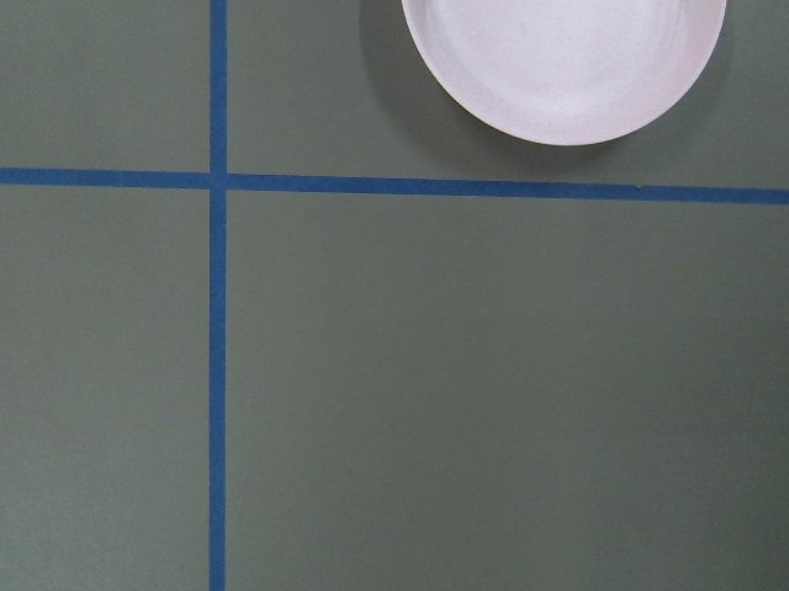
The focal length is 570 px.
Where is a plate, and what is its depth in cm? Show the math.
Pixel: (562, 73)
Opposite edges: (432, 72), (700, 72)
Apparent size = 700 - 432 = 268 px
Actual size ≈ 16.3 cm
Depth = focal length * actual size / apparent size = 570 * 16.3 / 268 = 34.7 cm
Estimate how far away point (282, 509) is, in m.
0.368
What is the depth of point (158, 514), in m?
0.362
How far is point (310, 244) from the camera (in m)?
0.360
